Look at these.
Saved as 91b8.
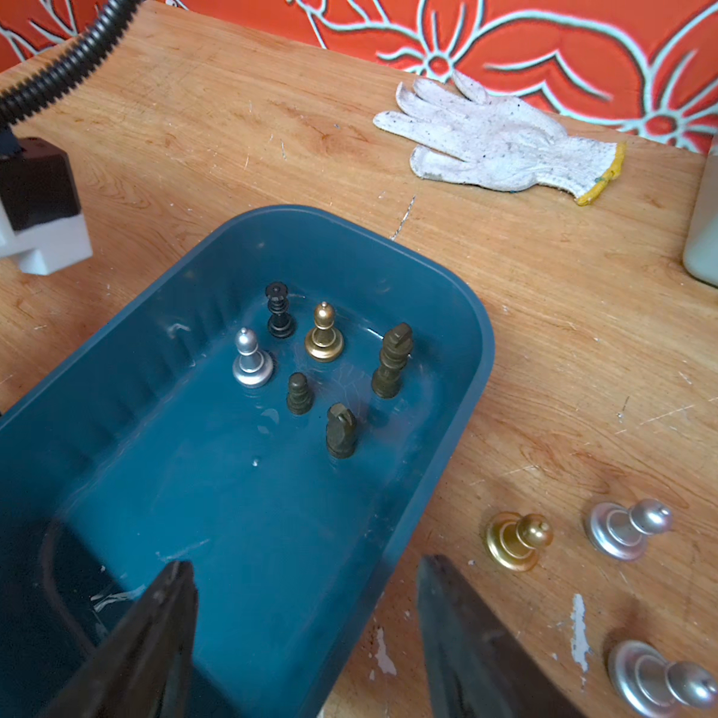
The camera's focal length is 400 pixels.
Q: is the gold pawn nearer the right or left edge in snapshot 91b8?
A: right
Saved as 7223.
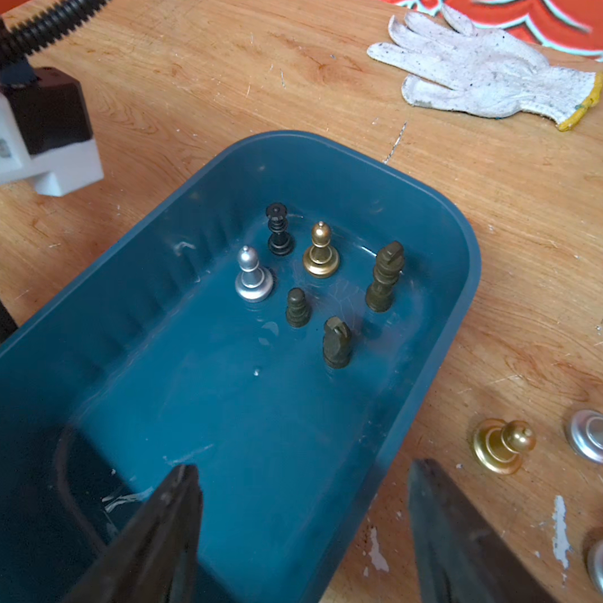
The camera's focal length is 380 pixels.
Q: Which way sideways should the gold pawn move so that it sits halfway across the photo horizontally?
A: left
